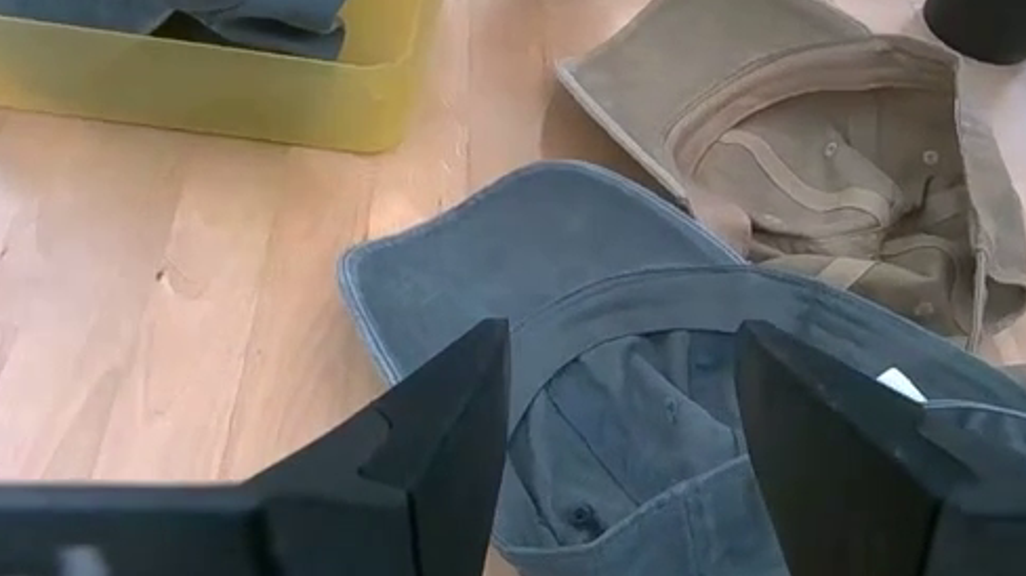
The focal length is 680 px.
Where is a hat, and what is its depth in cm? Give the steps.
Pixel: (783, 112)
Edge pixels: (599, 46), (1025, 232)
Span in pixels = √((1025 − 599)² + (232 − 46)²) = 465 px
Actual span ≈ 25.0 cm
Distance = focal length × actual span ÷ span in pixels = 680 × 25.0 ÷ 465 = 36.6 cm
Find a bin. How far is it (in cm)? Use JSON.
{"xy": [22, 64], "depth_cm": 32.0}
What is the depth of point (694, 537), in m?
0.227
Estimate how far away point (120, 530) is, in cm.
3.4
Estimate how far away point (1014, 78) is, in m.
0.480
